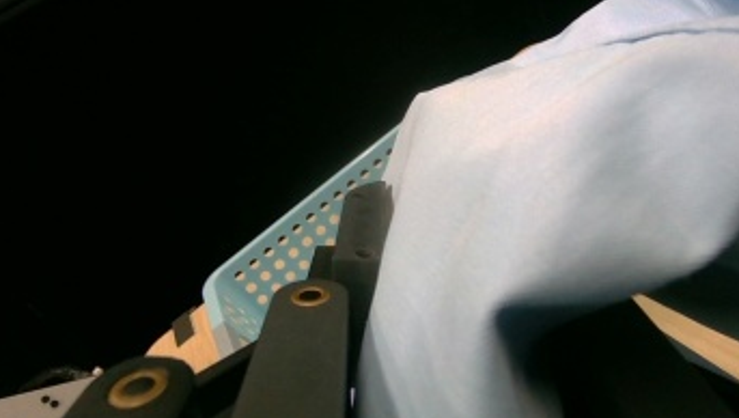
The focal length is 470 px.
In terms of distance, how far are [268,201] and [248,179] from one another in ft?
0.270

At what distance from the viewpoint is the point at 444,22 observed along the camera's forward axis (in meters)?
1.164

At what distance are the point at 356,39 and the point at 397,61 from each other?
0.122m

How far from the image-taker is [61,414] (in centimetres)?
30.3

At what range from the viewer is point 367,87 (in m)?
1.185

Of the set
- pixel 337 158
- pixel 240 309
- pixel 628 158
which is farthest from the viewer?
pixel 337 158

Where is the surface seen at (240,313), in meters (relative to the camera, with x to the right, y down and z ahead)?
(-0.101, 0.081, 0.371)

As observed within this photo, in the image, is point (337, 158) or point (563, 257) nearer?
point (563, 257)

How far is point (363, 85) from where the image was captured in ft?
3.873

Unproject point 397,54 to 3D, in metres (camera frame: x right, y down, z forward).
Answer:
(0.071, -0.390, 1.169)

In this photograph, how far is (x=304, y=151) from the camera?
1.222 m

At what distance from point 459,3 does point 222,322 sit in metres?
1.070

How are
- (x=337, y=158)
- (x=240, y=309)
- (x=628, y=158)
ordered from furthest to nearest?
(x=337, y=158) → (x=240, y=309) → (x=628, y=158)

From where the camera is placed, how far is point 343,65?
1142mm

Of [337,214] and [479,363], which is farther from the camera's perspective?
[337,214]

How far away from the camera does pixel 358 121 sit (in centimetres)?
122.4

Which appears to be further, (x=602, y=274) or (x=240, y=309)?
(x=240, y=309)

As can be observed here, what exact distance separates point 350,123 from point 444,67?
29.2 centimetres

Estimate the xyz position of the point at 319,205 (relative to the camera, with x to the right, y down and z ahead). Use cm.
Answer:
(-4.2, -0.3, 40.3)

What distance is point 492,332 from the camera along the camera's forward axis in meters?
0.057

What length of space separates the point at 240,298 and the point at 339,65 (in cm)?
86.2

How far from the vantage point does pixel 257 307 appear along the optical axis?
0.400 meters

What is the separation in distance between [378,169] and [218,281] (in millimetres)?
162
